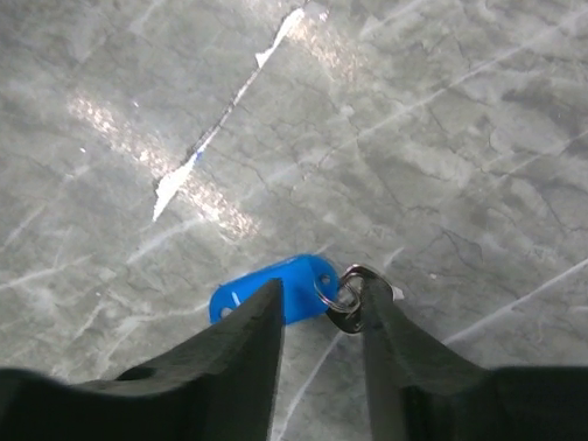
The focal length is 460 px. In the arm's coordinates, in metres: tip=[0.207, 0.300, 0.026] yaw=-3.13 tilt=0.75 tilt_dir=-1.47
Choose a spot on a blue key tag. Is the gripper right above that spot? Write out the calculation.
Blue key tag: pixel (302, 273)
Where the gripper would land: (323, 282)
Gap right in the picture ≈ -0.007 m
Gap up in the picture ≈ 0.003 m
Picture right, in the arm's axes = (cos(yaw), sin(yaw)) = (cos(-3.13), sin(-3.13)) = (-1.000, -0.012)
Picture up, in the arm's axes = (-sin(yaw), cos(yaw)) = (0.012, -1.000)
Move = gap right × picture right + gap up × picture up = -0.007 × (-1.000, -0.012) + 0.003 × (0.012, -1.000) = (0.007, -0.003) m
Goal = tip + move = (0.207, 0.300) + (0.007, -0.003) = (0.214, 0.297) m
Distance to move = √(0.007² + (-0.003)²) = 0.008 m
Lined up (within 0.02 m)? 0.008 < 0.02, so yes
